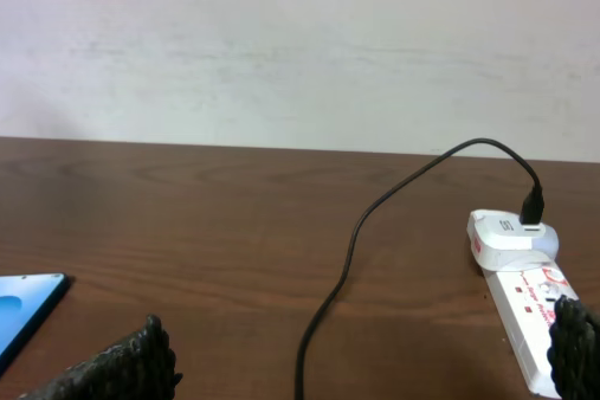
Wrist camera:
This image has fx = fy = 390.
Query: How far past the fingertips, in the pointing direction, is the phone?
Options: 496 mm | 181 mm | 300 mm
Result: 181 mm
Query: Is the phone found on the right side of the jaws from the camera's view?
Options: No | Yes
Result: No
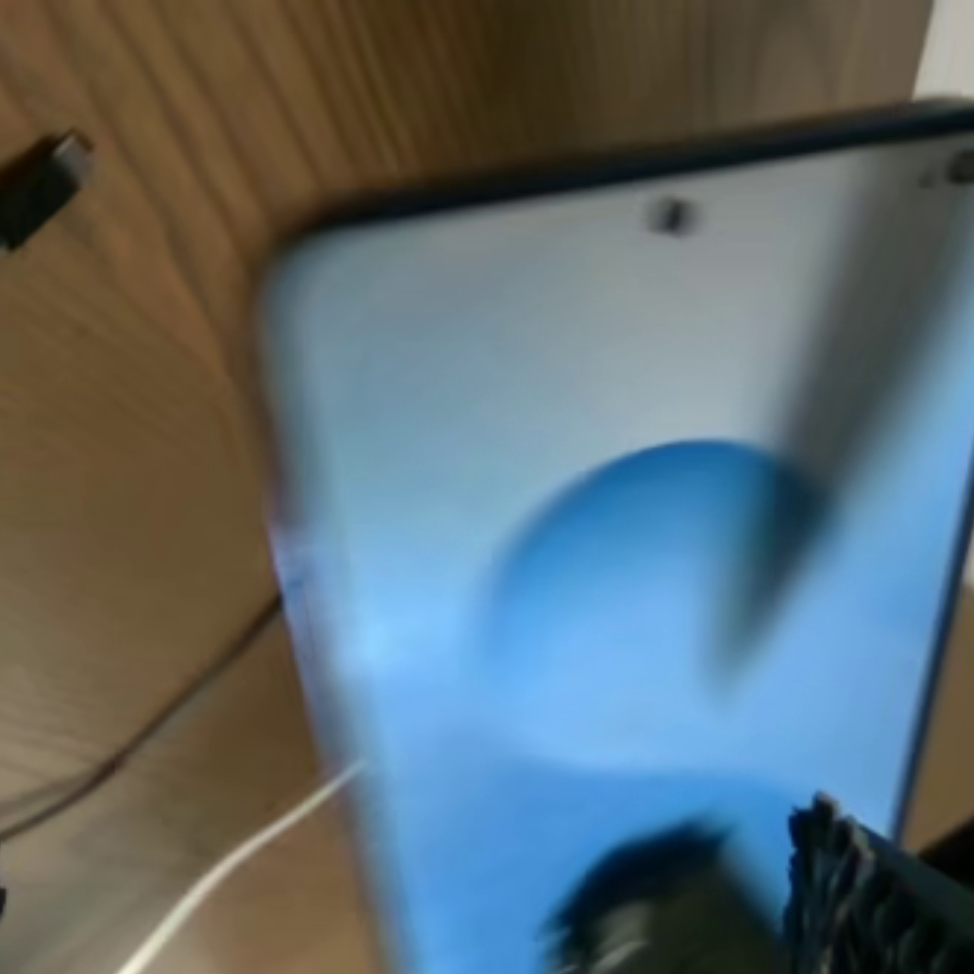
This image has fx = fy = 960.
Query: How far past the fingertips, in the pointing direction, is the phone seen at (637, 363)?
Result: 15 mm
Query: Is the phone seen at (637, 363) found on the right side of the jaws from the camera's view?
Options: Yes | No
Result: Yes
